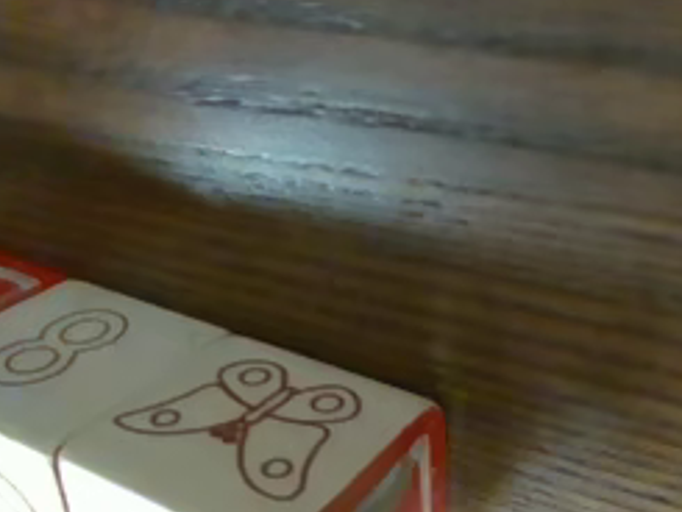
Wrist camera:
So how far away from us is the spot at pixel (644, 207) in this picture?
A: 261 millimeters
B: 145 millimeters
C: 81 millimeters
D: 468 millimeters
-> C: 81 millimeters
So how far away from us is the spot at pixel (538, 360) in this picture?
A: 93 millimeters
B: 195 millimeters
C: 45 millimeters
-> A: 93 millimeters
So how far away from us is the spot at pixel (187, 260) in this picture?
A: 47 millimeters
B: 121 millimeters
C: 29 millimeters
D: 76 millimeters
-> B: 121 millimeters
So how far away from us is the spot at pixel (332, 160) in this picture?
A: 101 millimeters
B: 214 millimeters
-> A: 101 millimeters
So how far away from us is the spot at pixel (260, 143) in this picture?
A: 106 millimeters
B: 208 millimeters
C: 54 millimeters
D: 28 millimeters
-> A: 106 millimeters
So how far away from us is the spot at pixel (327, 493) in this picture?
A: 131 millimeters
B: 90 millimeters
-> B: 90 millimeters
